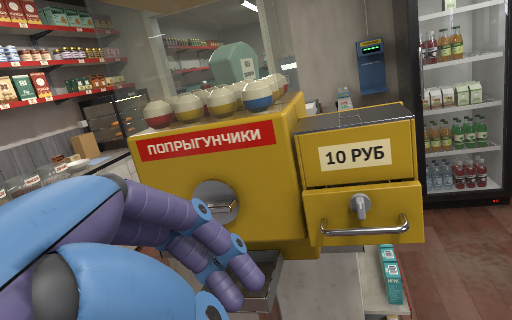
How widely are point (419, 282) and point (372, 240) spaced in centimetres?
167.7

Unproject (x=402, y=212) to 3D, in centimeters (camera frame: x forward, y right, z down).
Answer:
(40.5, 18.9, 6.8)

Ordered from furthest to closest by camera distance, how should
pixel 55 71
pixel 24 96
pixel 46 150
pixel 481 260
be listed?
pixel 55 71, pixel 46 150, pixel 24 96, pixel 481 260

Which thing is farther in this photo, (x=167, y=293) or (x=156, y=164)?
(x=156, y=164)

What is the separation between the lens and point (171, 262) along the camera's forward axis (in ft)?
3.297

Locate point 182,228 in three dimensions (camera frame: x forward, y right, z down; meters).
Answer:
(0.163, -0.038, 0.036)

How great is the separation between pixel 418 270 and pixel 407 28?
1.566 meters

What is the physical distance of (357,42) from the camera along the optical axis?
8.603 feet

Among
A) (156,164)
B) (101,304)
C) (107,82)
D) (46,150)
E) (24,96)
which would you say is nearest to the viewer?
(101,304)

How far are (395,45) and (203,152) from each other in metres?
2.660

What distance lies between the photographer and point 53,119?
104.54 inches

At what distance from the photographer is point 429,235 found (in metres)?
2.183

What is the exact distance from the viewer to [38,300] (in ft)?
0.225

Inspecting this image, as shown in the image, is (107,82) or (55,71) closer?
(55,71)

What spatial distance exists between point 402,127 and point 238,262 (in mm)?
300

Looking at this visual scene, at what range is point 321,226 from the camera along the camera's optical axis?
0.414 metres

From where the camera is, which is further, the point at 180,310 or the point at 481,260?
the point at 481,260

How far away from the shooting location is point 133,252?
9.2 cm

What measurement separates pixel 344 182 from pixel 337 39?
8.669ft

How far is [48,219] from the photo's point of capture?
0.083 meters

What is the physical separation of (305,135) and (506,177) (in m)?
2.458

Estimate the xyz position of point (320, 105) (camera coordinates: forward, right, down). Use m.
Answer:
(2.776, 0.570, -0.482)

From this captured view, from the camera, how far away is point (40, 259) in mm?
76
